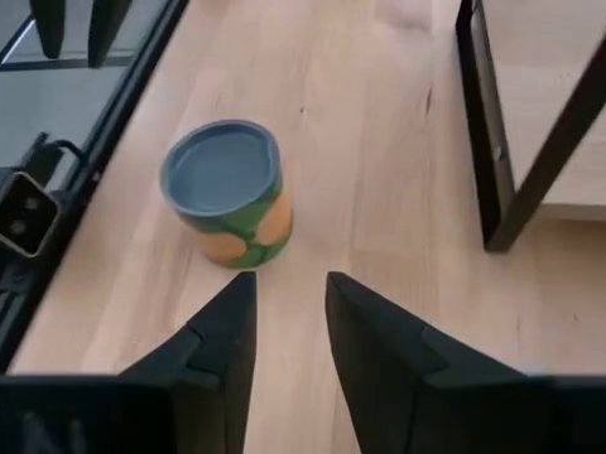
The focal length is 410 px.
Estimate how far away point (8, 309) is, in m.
0.256
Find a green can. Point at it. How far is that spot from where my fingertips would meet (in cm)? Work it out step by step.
Where the fingertips would meet: at (297, 297), depth: about 10.9 cm
Green can: at (221, 170), depth: about 21.7 cm
Ahead = object depth - fingertip depth = 21.7 - 10.9 = 10.8 cm
Right of the fingertips: about -2.9 cm
Down from the fingertips: about -4.8 cm
Distance = sqrt(ahead^2 + right^2 + down^2) = sqrt(10.8^2 + (-2.9)^2 + (-4.8)^2) = 12.2 cm
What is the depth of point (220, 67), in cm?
35.5
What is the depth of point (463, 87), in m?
0.286
